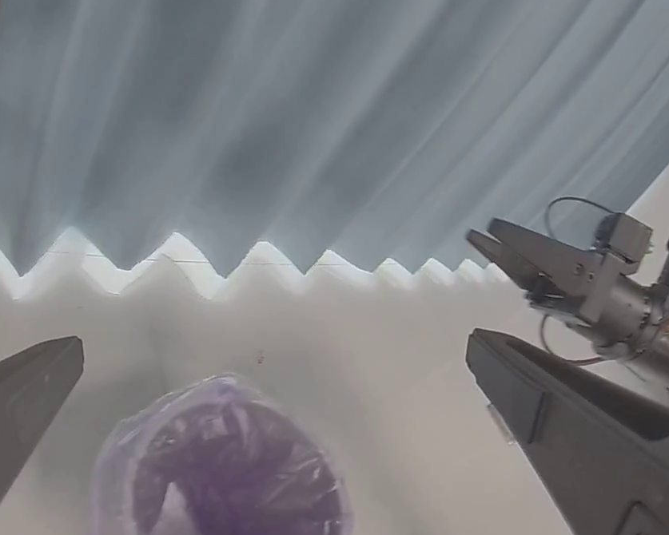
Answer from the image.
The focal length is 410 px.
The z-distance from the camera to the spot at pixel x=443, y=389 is 103.6 cm.
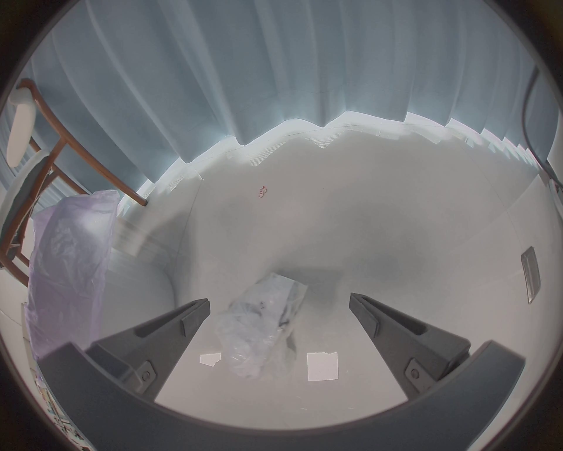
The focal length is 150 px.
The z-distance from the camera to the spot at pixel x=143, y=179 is 51.1 cm.
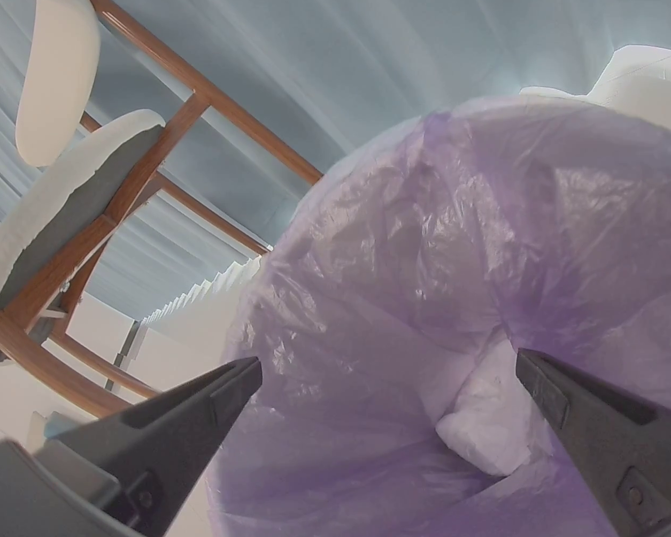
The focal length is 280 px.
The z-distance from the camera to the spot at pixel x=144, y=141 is 31.4 cm.
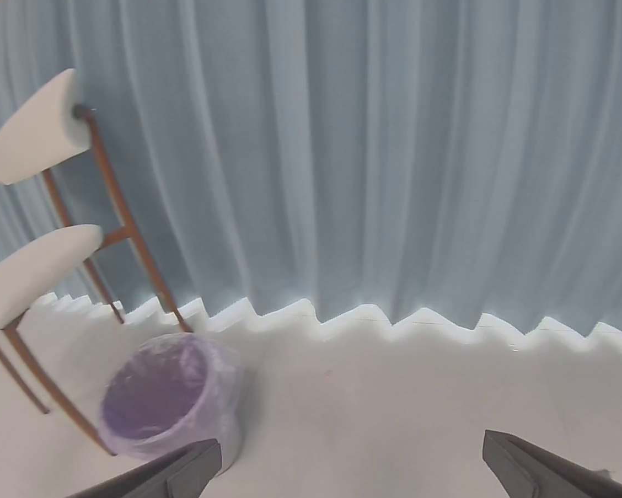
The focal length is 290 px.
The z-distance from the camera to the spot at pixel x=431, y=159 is 57.7 cm.
